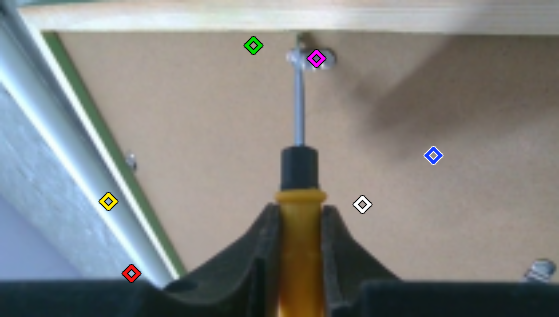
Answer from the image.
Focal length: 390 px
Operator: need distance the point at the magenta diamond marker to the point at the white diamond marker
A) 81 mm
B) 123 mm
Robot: A
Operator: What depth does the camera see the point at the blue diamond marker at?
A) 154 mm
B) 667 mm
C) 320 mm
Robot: A
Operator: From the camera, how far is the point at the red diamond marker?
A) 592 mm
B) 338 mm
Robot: A
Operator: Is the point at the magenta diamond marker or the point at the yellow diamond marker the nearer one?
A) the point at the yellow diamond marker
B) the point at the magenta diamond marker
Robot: B
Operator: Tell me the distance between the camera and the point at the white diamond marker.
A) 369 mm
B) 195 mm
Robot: B
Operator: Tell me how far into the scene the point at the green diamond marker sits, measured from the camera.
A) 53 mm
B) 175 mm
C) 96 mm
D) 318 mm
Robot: B
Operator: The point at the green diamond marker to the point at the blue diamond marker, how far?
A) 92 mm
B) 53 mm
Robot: A
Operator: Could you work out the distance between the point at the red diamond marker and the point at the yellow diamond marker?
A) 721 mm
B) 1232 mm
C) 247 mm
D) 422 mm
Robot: C
